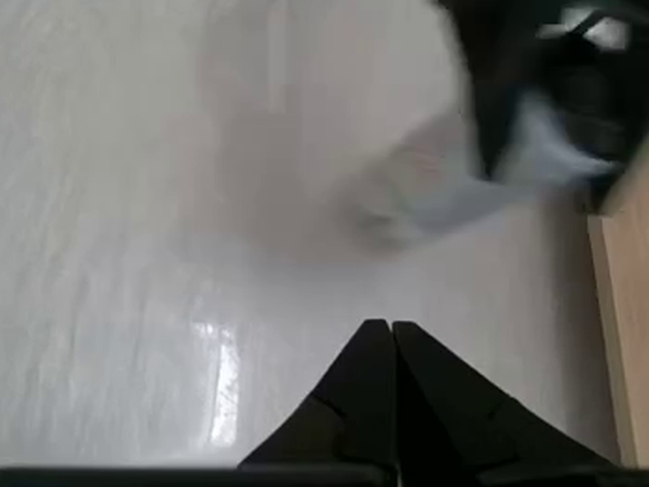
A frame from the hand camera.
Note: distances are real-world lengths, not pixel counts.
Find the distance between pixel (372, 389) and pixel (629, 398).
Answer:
0.348 m
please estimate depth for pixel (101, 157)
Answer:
0.315 m
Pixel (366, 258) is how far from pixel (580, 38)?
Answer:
0.184 m
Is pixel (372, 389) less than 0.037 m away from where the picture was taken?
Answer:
no
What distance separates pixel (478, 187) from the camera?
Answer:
0.272 m
